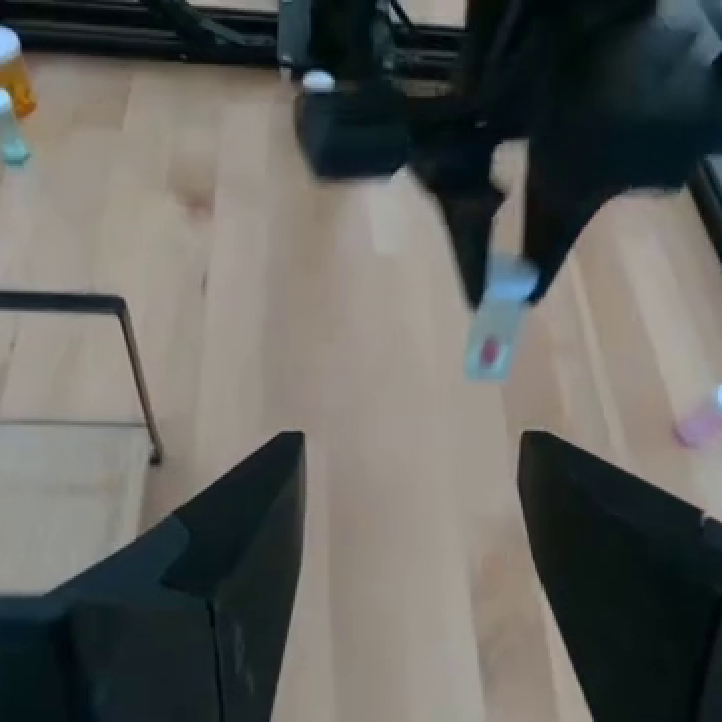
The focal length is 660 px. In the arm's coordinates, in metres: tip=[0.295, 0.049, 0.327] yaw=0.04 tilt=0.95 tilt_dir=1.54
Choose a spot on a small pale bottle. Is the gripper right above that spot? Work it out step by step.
Small pale bottle: pixel (498, 319)
Where the gripper would land: (306, 702)
Offset right in the image ≈ 0.079 m
Offset up in the image ≈ 0.145 m
Image right, in the arm's axes = (cos(yaw), sin(yaw)) = (cos(0.04), sin(0.04)) = (0.999, 0.040)
Image up, in the arm's axes = (-sin(yaw), cos(yaw)) = (-0.040, 0.999)
Move = offset right × image right + offset up × image up = 0.079 × (0.999, 0.040) + 0.145 × (-0.040, 0.999) = (0.073, 0.148) m
New position = tip + move = (0.295, 0.049) + (0.073, 0.148) = (0.368, 0.197) m
Distance to move = √(0.073² + 0.148²) = 0.165 m
Lined up (within 0.02 m)? 0.165 ≥ 0.02, so no
